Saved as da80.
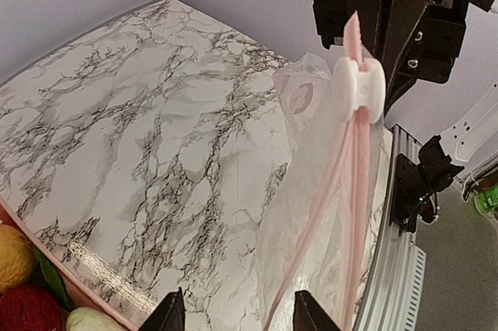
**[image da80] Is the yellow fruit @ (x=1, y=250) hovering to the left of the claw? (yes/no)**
yes

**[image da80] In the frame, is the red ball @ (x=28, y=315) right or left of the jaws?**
left

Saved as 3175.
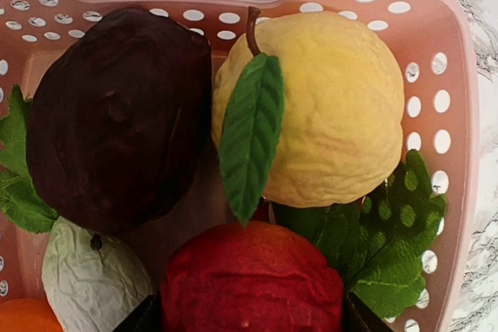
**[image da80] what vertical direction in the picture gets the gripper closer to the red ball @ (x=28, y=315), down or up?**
down

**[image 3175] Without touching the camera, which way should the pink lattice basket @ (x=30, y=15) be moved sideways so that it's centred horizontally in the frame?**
right

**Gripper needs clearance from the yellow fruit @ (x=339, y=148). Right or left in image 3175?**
left

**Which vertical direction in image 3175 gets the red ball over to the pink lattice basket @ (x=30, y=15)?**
up

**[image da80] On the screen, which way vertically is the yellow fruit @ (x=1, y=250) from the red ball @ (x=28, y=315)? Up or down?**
up

